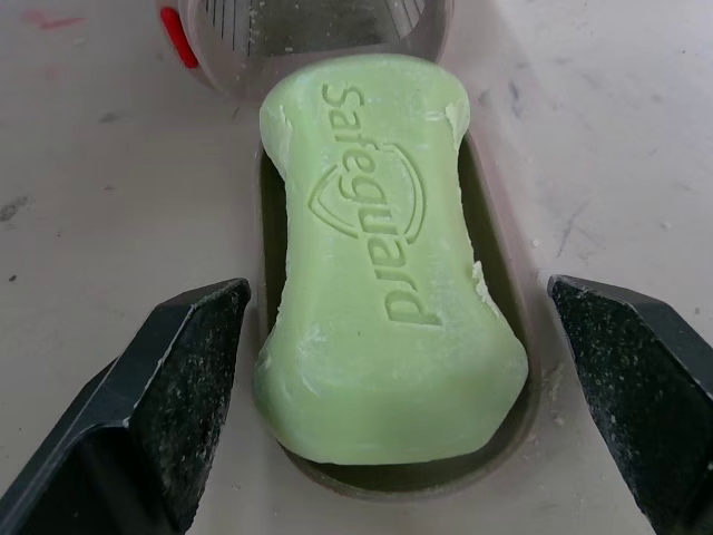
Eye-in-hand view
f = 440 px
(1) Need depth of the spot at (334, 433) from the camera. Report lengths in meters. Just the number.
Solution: 0.071
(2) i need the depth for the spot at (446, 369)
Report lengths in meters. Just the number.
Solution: 0.073
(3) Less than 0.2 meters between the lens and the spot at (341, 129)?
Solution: Yes
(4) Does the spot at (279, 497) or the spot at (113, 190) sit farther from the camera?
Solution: spot at (113, 190)
